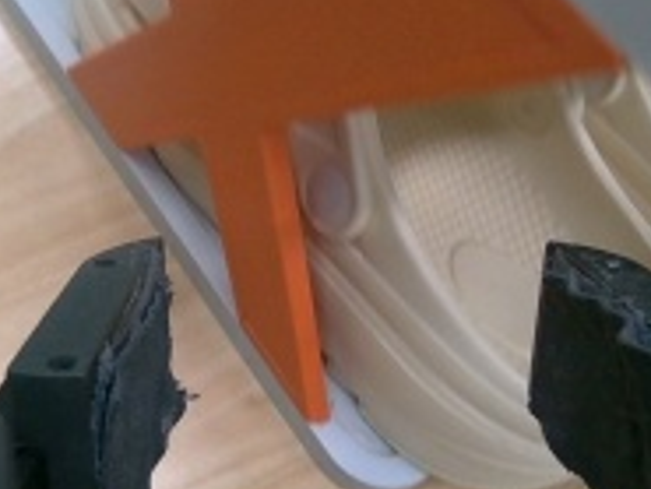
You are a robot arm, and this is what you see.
depth to the spot at pixel (413, 244) = 0.189 m.
depth to the spot at pixel (585, 269) = 0.099 m.
depth to the spot at pixel (585, 339) = 0.093 m.
depth to the spot at pixel (43, 93) = 0.264 m.
depth to the spot at pixel (631, 339) = 0.084 m.
